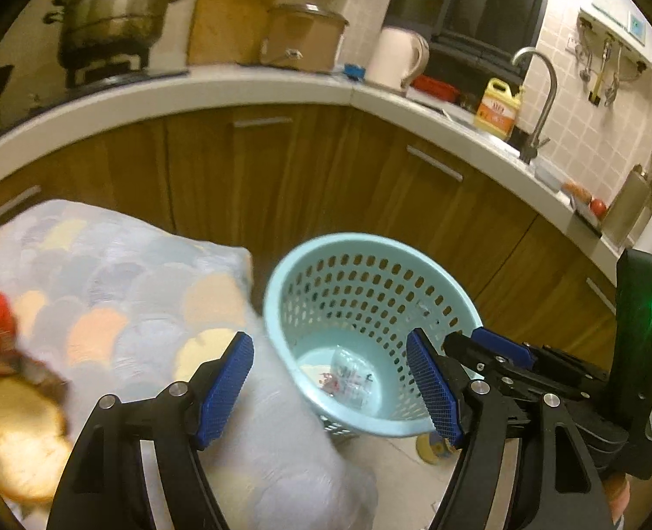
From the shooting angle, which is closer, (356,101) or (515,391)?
(515,391)

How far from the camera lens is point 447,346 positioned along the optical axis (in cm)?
16.7

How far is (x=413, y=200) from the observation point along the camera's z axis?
0.596 metres

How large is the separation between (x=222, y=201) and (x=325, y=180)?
333mm

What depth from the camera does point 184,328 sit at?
0.512 feet

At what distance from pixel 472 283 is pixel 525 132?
0.637 metres

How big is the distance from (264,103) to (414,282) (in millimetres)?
419

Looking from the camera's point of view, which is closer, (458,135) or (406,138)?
(458,135)

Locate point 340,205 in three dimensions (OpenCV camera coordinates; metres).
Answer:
(0.040, -0.172, 0.759)

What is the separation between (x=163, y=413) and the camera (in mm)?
59

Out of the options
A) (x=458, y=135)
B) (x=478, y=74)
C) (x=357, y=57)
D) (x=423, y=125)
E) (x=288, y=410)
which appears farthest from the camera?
(x=357, y=57)

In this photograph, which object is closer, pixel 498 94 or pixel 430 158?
pixel 430 158

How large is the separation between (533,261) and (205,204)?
69.3 centimetres

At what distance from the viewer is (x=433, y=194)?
1.817ft

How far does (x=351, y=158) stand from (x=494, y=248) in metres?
0.419

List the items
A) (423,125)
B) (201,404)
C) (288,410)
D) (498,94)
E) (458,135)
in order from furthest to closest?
(498,94)
(423,125)
(458,135)
(288,410)
(201,404)

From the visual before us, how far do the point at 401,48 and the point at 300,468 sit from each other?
0.963 metres

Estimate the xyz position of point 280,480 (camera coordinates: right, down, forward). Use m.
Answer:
(-0.026, 0.117, 0.109)

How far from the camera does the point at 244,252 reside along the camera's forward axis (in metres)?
0.261

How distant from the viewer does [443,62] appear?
82.2 centimetres

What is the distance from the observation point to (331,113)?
579mm

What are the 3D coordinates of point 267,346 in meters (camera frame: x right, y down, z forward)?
(-0.040, 0.054, 0.171)

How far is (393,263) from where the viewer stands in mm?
389
